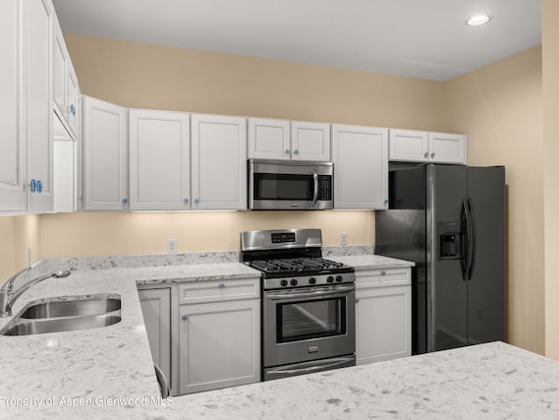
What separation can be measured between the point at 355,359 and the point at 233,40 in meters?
2.82

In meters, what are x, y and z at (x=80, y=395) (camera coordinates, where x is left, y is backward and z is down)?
(0.51, -1.01, 0.47)

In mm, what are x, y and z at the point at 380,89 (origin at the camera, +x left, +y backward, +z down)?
(-1053, -4178, -1258)

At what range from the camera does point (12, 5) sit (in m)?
0.97

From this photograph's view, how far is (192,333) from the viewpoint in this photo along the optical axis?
9.46ft

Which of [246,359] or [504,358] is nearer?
[504,358]

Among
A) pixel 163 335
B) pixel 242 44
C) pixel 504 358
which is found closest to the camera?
pixel 504 358

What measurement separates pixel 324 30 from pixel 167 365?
2.80m

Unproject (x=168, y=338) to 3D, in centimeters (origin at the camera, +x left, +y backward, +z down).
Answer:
(79, -283, 92)

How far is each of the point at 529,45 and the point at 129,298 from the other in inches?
149

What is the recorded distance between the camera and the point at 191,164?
124 inches

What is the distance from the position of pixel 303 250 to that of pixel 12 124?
9.92 feet

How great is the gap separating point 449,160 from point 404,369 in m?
3.45

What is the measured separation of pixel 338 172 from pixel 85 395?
2.92 metres

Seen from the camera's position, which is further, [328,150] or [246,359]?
[328,150]

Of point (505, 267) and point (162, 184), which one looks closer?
point (162, 184)

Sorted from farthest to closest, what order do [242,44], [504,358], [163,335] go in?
[242,44], [163,335], [504,358]

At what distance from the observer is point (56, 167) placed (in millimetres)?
2336

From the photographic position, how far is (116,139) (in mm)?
2926

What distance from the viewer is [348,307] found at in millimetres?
3252

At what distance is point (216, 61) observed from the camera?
3.57 metres

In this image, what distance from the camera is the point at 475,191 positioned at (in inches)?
139

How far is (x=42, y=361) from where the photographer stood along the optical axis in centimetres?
126
